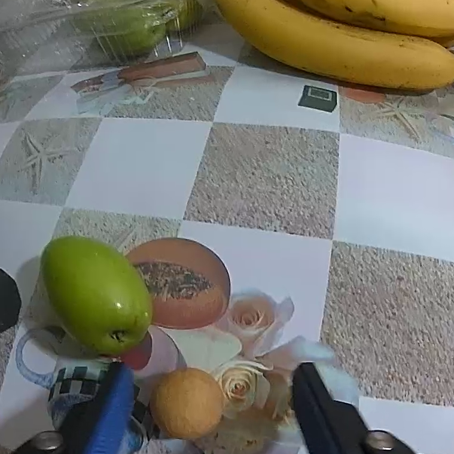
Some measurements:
Input: Which side of the green fruit at (98, 295), left or right as the camera sees it, would you poke so that it slides closer to the small tan round fruit at (188, 398)?
Output: left
Input: Would the green fruit at (98, 295) have a smaller row number than the small tan round fruit at (188, 398) in an image array where row 0 is the top?
Output: yes
Input: If the small tan round fruit at (188, 398) and the green fruit at (98, 295) swapped places, which way would the small tan round fruit at (188, 398) have to move across the image, right or left?
Output: left
